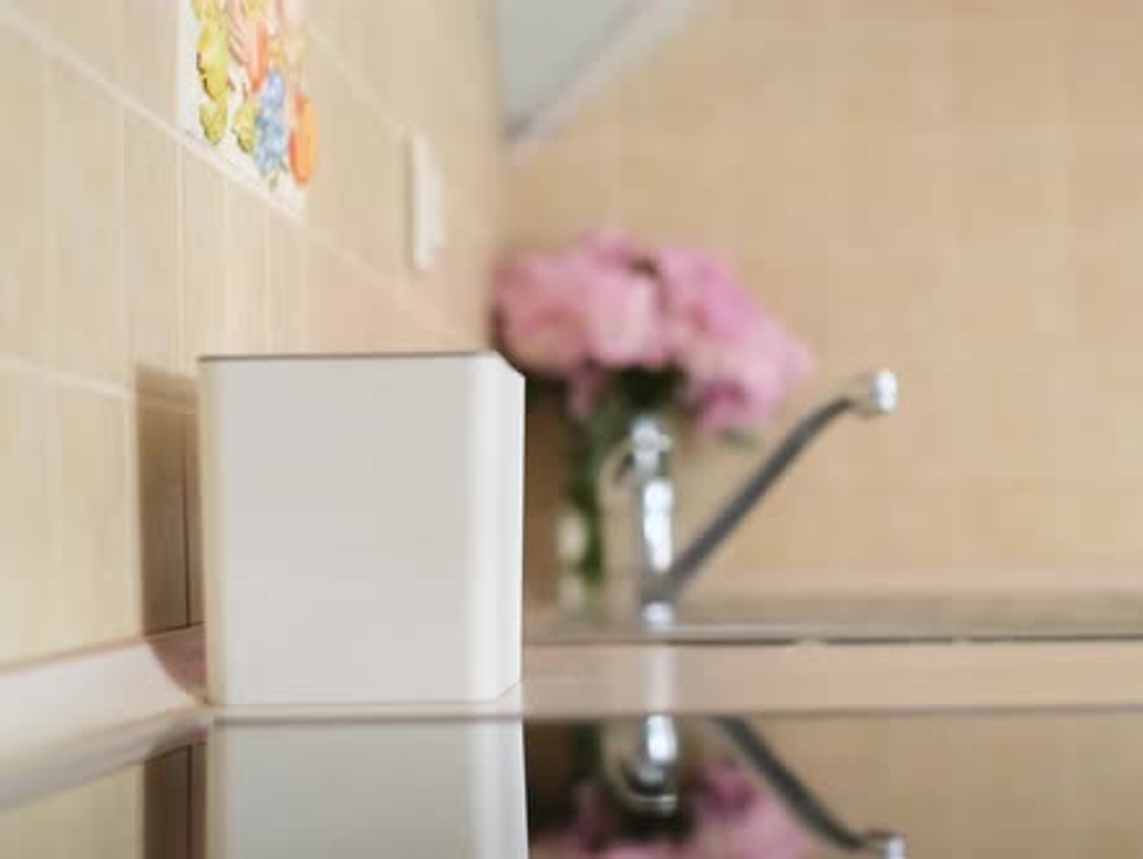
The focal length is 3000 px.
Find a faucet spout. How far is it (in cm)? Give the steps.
Pixel: (764, 479)
Opposite edges: (645, 604), (888, 371)
Size in the image = √((888 - 645)² + (604 - 371)²) = 337 px
True size ≈ 19.6 cm
Depth = focal length × true size / size in the image = 3000 × 19.6 / 337 = 174.5 cm
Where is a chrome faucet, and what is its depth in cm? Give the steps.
Pixel: (658, 498)
Opposite edges: (614, 554), (893, 373)
Size in the image = √((893 - 614)² + (554 - 373)²) = 333 px
True size ≈ 21.5 cm
Depth = focal length × true size / size in the image = 3000 × 21.5 / 333 = 193.7 cm
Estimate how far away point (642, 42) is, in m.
2.360
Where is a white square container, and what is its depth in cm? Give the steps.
Pixel: (360, 526)
Opposite edges: (352, 702), (371, 355)
Size in the image = √((371 - 352)² + (702 - 355)²) = 348 px
True size ≈ 13.6 cm
Depth = focal length × true size / size in the image = 3000 × 13.6 / 348 = 117.2 cm
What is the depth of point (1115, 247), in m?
2.395
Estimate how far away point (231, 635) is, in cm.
117.5
